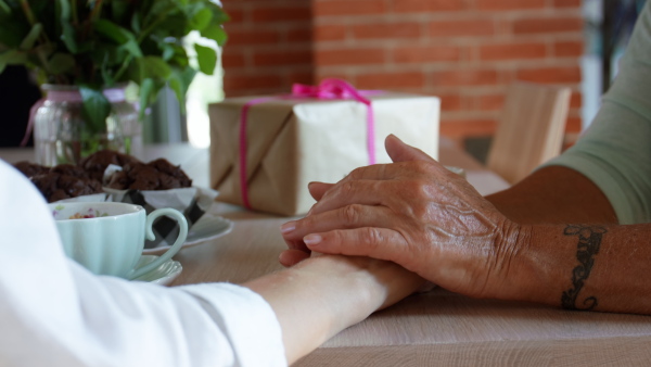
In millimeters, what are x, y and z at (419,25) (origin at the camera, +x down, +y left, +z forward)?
(-549, -326, 2748)

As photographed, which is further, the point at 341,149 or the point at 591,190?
the point at 341,149

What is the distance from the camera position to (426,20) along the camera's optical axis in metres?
2.74

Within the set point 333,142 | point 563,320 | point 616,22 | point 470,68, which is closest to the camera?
point 563,320

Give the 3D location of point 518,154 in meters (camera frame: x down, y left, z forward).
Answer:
(-0.07, -0.50, 2.04)

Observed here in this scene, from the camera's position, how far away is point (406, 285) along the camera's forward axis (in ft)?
2.34

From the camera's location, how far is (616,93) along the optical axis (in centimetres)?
110

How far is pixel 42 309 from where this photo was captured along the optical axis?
0.39 metres

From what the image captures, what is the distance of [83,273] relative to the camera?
428mm

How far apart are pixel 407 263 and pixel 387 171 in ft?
0.36

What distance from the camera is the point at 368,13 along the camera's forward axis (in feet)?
9.02

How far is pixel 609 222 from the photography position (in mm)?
979

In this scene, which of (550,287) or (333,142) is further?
(333,142)

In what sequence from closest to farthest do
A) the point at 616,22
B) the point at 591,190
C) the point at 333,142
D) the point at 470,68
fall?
1. the point at 591,190
2. the point at 333,142
3. the point at 470,68
4. the point at 616,22

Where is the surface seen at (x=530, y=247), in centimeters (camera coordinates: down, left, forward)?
(6, -19, 73)

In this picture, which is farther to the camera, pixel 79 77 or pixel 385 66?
pixel 385 66

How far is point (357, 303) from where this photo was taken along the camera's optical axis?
0.65 metres

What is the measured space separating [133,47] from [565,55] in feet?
6.58

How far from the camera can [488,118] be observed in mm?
2855

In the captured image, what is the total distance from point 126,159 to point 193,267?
8.8 inches

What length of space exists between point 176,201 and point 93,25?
38cm

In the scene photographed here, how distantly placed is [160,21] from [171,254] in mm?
534

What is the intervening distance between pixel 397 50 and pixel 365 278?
2.18 metres
